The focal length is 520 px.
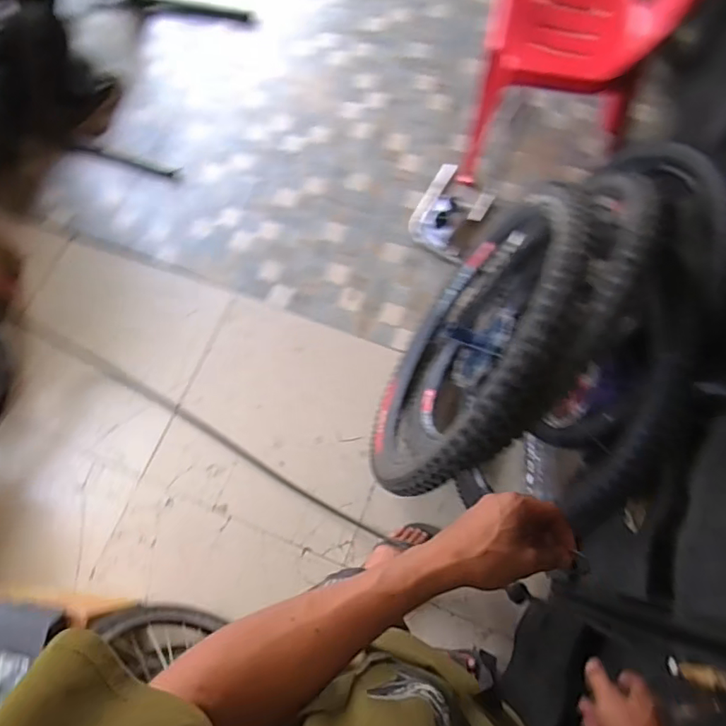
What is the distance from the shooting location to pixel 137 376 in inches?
60.69

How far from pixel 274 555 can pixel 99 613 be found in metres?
0.420

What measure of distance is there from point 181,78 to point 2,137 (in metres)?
0.630

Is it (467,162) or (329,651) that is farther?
(467,162)

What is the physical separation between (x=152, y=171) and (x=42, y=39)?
1.756 feet

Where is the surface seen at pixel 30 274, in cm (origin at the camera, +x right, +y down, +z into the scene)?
(-104.0, -27.8, 163.1)

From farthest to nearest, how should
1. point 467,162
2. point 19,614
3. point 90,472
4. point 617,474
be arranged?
point 467,162
point 90,472
point 19,614
point 617,474

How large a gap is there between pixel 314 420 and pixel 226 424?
0.250m

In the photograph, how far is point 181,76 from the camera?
1.902m

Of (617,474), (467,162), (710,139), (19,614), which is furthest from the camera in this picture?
(467,162)

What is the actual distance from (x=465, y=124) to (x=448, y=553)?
156.3cm

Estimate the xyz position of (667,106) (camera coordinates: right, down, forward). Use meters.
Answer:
(0.981, -0.828, 1.681)

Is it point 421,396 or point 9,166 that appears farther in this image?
point 9,166

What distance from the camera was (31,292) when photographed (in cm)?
160.1

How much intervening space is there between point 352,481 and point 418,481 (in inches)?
20.52

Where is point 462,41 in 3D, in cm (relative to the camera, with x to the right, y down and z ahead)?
(35.1, -112.8, 182.7)

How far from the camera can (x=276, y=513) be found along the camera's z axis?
1.405 m

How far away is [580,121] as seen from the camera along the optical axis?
1657mm

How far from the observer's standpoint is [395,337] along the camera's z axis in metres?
1.544

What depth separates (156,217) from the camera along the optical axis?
1.716m

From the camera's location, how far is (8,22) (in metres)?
1.637

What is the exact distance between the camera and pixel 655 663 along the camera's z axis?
69.1 centimetres
